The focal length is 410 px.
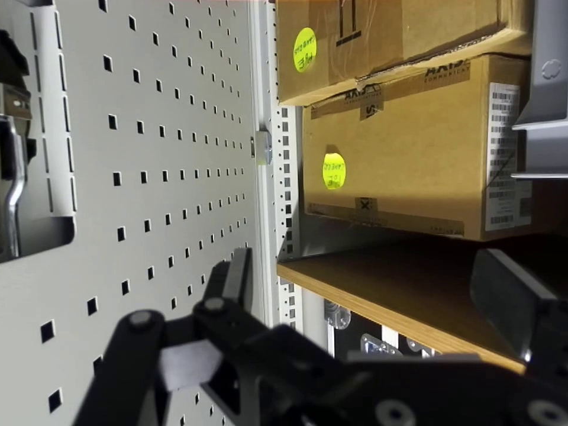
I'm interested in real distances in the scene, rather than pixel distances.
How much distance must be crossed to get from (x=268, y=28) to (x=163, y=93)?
41.8 cm

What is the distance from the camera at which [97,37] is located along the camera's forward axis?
0.253 m

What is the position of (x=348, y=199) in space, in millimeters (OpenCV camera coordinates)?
(99, -20, 617)

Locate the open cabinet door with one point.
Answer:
(162,196)

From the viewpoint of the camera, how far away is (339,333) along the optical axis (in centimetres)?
73.9

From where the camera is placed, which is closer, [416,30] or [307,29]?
[416,30]

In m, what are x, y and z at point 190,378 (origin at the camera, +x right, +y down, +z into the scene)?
(-0.025, 0.045, 0.110)

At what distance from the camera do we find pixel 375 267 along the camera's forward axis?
2.156 ft

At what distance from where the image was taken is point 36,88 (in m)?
0.218

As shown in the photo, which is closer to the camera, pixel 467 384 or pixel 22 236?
pixel 467 384

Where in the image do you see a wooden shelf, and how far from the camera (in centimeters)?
(346, 296), 54.1 centimeters

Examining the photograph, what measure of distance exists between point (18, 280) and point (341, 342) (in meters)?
0.631

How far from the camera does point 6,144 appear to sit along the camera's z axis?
182 mm

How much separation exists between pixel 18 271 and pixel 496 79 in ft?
1.441

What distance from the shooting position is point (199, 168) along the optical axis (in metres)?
0.431

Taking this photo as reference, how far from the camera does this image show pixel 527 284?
0.124 m

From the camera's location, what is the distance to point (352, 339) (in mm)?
707

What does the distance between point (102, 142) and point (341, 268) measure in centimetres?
48.3

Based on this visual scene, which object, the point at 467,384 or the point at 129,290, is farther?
the point at 129,290

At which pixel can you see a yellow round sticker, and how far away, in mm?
[333, 171], 647 mm
